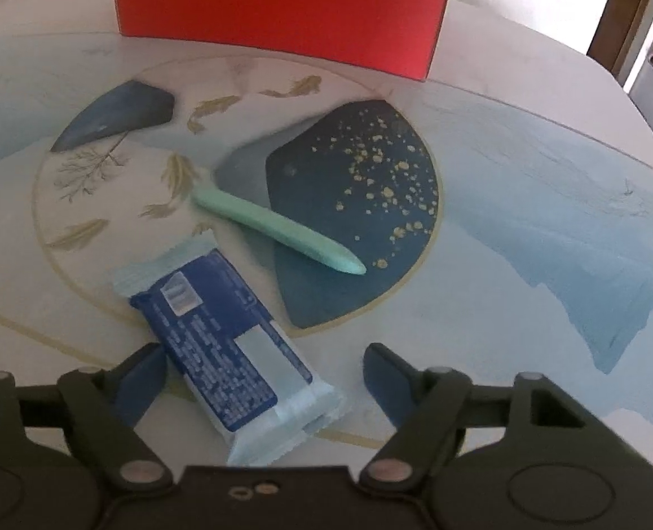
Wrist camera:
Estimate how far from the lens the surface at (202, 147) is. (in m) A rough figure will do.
about 0.23 m
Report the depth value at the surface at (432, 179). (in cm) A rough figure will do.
about 24 cm
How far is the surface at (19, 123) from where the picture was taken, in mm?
about 229 mm
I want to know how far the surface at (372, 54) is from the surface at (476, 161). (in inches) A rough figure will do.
about 5 in
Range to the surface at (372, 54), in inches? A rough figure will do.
about 12 in
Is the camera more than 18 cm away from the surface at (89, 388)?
no
